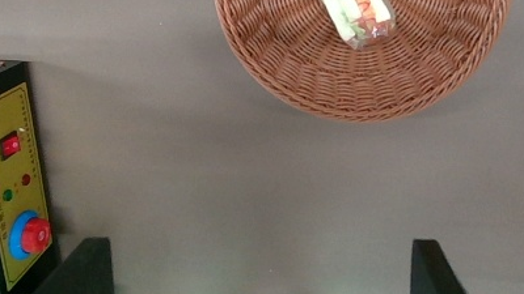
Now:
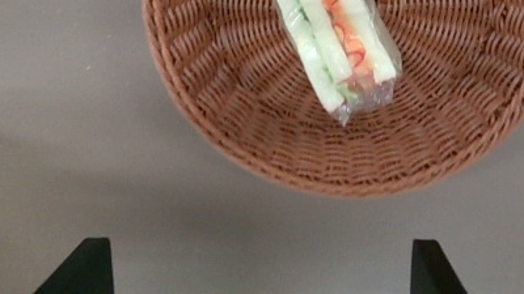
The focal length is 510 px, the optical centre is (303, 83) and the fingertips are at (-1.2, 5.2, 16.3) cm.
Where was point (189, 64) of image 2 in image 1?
[241, 19]
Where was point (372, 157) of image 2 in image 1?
[372, 93]
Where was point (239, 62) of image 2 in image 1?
[276, 20]
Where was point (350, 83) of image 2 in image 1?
[359, 22]
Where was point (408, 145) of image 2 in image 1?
[398, 85]
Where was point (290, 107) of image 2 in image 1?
[312, 56]
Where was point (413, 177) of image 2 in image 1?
[401, 106]
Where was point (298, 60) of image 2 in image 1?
[321, 17]
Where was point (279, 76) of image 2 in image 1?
[305, 32]
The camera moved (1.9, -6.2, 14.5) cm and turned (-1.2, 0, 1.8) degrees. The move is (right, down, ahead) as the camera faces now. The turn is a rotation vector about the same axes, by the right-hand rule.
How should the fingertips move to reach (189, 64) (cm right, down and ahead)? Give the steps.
In image 1: (241, 19)
Lens distortion: small
Corrected for the turn = (241, 19) rotated by (1.2, 0, -1.8) degrees = (239, 10)
Parallax in y = 10 - 64 = -54 px
Pixels from centre = 10 - 83 = -73 px
Depth = (focal length · move down - pixels from centre · move ahead) / parallax = (510 · (-6.2) - (-73) · 14.5) / (-54) = (-3162 - (-1058.5)) / (-54) = -2103.5 / (-54) = 39.0 cm
Right of the camera = (x - centre x) · depth / focal length = (189 - 303) · 39.0 / 510 = -8.7 cm
Down from the camera = (y - centre y) · depth / focal length = (64 - 83) · 39.0 / 510 = -1.5 cm
From the fingertips = (right, down, depth) - fingertips = (-8.7, -1.5, 39.0) - (-1.2, 5.2, 16.3) = (-7.5, -6.7, 22.7) cm
Between the fingers? no
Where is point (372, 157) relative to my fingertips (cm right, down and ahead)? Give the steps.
In image 1: (372, 93)
Lens distortion: small
Corrected for the turn = (372, 93) rotated by (1.2, 0, -1.8) degrees = (372, 80)
Parallax in y = 80 - 157 = -77 px
Pixels from centre = 80 - 83 = -3 px
Depth = (focal length · move down - pixels from centre · move ahead) / parallax = (510 · (-6.2) - (-3) · 14.5) / (-77) = (-3162 - (-43.5)) / (-77) = -3118.5 / (-77) = 40.5 cm
Right of the camera = (x - centre x) · depth / focal length = (372 - 303) · 40.5 / 510 = 5.5 cm
Down from the camera = (y - centre y) · depth / focal length = (157 - 83) · 40.5 / 510 = 5.9 cm
From the fingertips = (right, down, depth) - fingertips = (5.5, 5.9, 40.5) - (-1.2, 5.2, 16.3) = (6.7, 0.7, 24.2) cm
Between the fingers? no
